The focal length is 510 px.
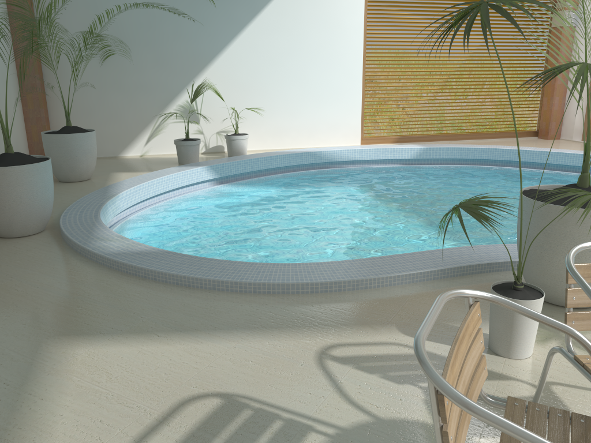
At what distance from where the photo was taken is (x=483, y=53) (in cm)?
1049

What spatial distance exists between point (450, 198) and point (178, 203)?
3590 millimetres

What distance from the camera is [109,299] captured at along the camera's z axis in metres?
3.23

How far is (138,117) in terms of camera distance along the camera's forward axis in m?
8.60

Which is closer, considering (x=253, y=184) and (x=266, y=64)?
(x=253, y=184)

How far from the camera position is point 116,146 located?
28.3ft

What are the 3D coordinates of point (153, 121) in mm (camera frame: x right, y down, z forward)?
(-2412, -1698, 8676)

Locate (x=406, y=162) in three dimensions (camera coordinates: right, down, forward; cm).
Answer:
(200, -106, 926)

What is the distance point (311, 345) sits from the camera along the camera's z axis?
2.67 metres

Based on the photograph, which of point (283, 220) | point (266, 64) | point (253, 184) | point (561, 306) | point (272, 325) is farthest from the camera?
point (266, 64)

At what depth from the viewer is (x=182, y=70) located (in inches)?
338

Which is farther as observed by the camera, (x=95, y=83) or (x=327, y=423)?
(x=95, y=83)

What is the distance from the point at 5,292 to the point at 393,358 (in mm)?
2524

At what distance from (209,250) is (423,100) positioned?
7042 millimetres

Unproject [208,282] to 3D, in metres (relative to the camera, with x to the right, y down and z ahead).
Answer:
(-0.57, 0.40, 3.34)

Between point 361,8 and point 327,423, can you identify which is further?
point 361,8

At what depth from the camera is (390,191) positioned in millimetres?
7217

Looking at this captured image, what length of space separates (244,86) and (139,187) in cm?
351

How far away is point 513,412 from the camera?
1.56 metres

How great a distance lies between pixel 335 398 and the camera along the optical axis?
2.23m

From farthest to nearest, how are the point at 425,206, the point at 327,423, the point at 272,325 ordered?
1. the point at 425,206
2. the point at 272,325
3. the point at 327,423

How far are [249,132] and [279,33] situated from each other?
70.1 inches

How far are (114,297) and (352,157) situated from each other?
633 centimetres
